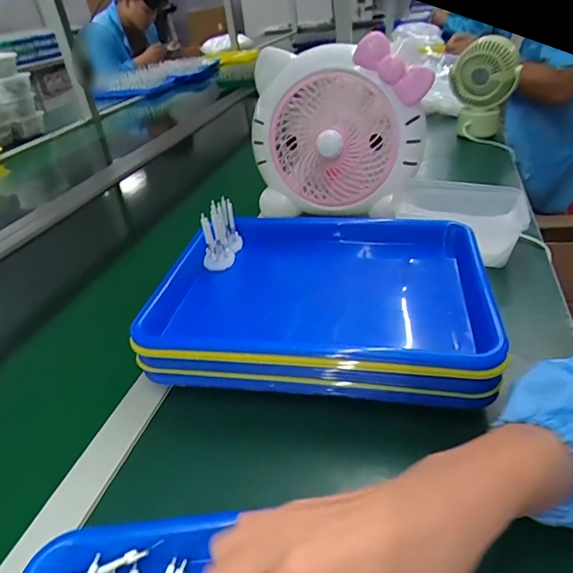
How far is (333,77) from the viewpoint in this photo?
1.918 ft

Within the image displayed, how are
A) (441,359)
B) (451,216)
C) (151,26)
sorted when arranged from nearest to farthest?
1. (441,359)
2. (451,216)
3. (151,26)

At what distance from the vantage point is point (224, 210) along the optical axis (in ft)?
1.765

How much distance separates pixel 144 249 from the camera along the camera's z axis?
1.567 metres

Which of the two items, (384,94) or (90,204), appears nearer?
(384,94)

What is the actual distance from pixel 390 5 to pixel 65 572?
1220 mm

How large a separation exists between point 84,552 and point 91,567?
0.040 feet

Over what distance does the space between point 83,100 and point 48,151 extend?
175 mm

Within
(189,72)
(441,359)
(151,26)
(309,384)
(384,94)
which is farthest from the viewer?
(151,26)

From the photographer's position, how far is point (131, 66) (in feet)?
5.193

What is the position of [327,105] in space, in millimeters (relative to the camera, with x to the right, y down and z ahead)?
(55, -243, 616)

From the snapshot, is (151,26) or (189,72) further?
(151,26)

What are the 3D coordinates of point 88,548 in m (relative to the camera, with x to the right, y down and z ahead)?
(-0.134, 0.177, 0.312)

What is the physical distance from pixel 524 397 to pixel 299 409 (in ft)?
0.602

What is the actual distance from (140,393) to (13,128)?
1094 mm

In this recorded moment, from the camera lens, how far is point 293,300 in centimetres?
53.5

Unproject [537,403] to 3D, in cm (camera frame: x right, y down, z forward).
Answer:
(16.1, 7.5, 29.6)

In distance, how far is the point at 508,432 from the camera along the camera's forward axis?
0.281 meters

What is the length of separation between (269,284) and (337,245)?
95mm

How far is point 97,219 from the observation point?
1460 mm

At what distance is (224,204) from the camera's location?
534 mm

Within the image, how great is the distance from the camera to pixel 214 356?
0.400 meters

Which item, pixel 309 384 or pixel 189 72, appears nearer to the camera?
pixel 309 384
